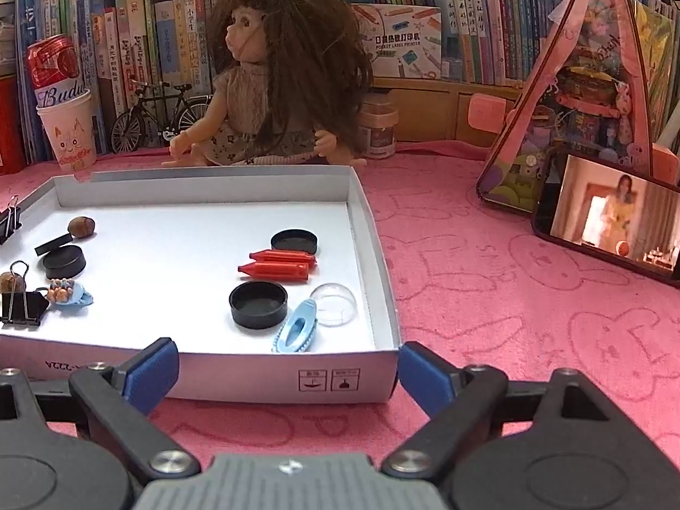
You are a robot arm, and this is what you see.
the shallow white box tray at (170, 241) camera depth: 31.0 centimeters.
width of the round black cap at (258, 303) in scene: 3.3 centimeters.
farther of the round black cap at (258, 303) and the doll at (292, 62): The doll.
